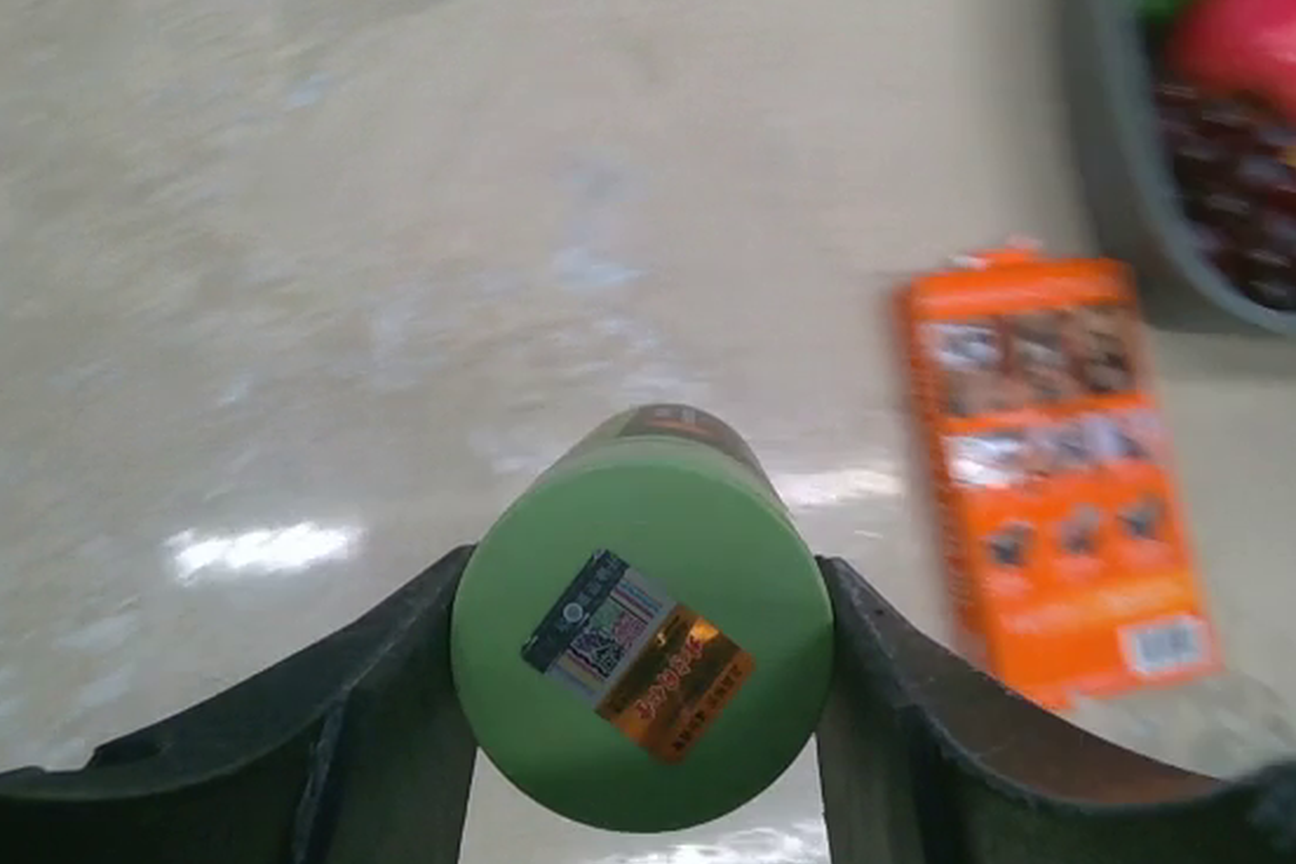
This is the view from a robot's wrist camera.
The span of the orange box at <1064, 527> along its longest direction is 7.2 inches.
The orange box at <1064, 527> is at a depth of 14.1 inches.
